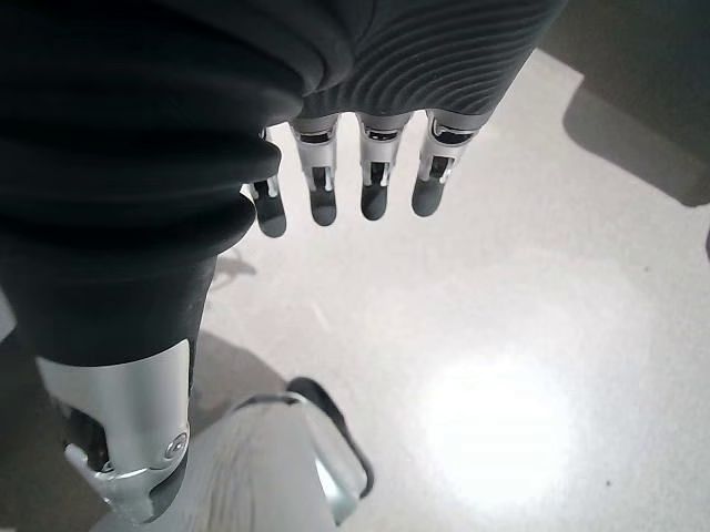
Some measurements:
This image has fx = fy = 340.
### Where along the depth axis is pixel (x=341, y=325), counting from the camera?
About 24.3 inches

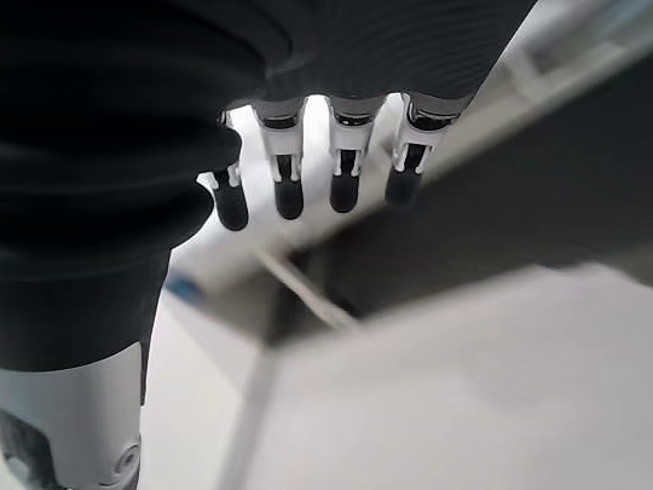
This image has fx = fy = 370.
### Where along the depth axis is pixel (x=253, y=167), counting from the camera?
About 34.3 inches

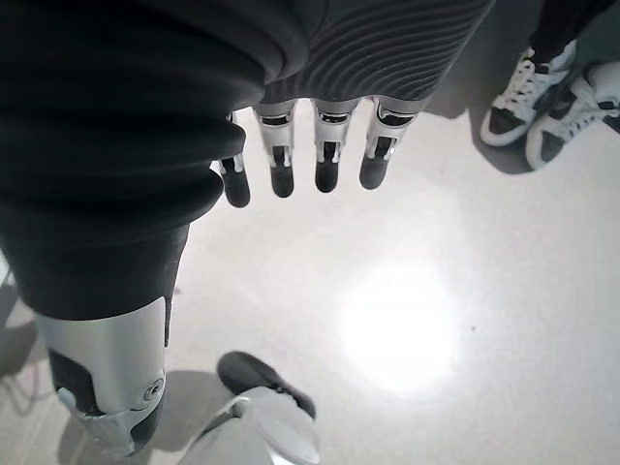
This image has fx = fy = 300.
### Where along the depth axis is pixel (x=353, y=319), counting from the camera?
About 24.6 inches

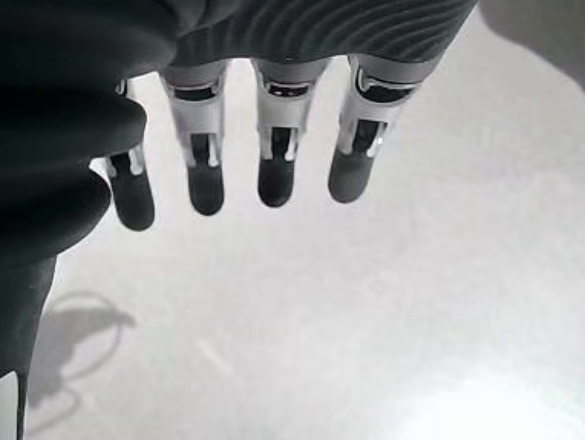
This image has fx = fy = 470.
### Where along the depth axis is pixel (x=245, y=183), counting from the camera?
About 26.0 inches

